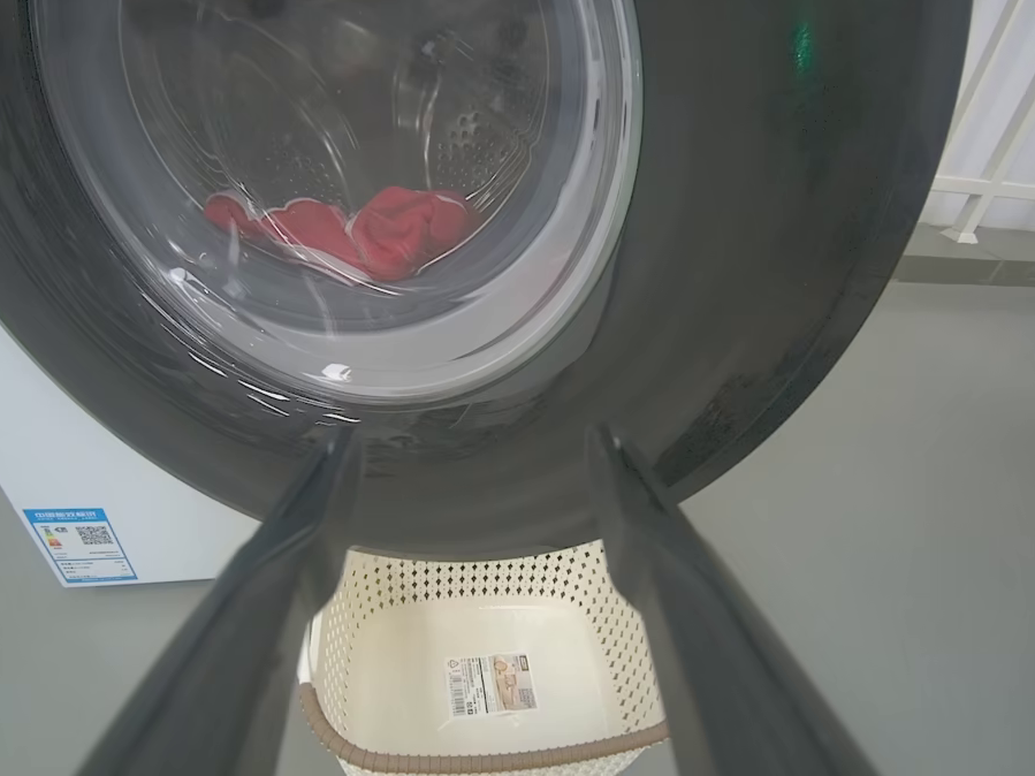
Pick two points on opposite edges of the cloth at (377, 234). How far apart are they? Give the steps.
Actual size ≈ 18.4 cm
Edge pixels: (246, 239), (472, 232)
Size in the image = √((472 − 246)² + (239 − 232)²) = 226 px
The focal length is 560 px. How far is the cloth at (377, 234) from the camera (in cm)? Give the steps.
Depth = focal length × actual size ÷ size in the image = 560 × 18.4 ÷ 226 = 45.6 cm
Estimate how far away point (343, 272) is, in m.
0.466
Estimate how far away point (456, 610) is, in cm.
59.7
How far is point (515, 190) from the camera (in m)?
0.418
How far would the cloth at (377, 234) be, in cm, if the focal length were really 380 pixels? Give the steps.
Depth = focal length × actual size ÷ size in the image = 380 × 18.4 ÷ 226 = 30.9 cm
